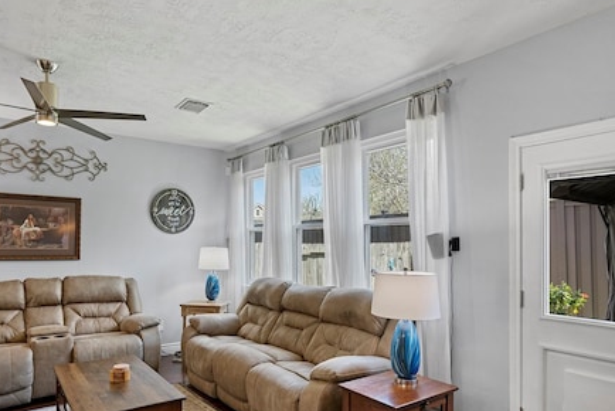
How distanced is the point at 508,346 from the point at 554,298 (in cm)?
43

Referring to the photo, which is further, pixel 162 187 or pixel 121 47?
pixel 162 187

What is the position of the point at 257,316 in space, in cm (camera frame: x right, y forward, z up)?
(-52, 437, -115)

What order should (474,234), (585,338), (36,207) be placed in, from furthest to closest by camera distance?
(36,207), (474,234), (585,338)

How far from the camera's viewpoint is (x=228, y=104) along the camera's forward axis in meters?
4.14

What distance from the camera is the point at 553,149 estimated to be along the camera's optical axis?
274 cm

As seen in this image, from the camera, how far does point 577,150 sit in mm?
2644

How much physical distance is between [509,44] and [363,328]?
2221 millimetres

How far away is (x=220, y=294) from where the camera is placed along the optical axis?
19.3 feet

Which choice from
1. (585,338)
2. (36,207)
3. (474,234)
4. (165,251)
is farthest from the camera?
(165,251)

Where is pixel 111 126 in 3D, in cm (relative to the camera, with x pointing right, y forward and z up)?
(-230, 494, 91)

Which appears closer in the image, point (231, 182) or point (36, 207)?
point (36, 207)

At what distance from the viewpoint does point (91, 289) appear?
460 centimetres

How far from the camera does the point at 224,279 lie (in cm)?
589

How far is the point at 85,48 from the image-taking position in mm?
2901

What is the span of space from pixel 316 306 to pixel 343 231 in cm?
74

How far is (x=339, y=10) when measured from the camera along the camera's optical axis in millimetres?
2526

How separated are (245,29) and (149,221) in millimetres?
3463

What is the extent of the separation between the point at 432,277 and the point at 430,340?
862 millimetres

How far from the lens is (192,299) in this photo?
576cm

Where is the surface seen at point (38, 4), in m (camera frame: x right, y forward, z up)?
(-1.48, 2.33, 1.10)

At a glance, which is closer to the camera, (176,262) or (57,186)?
(57,186)

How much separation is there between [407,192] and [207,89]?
1925mm
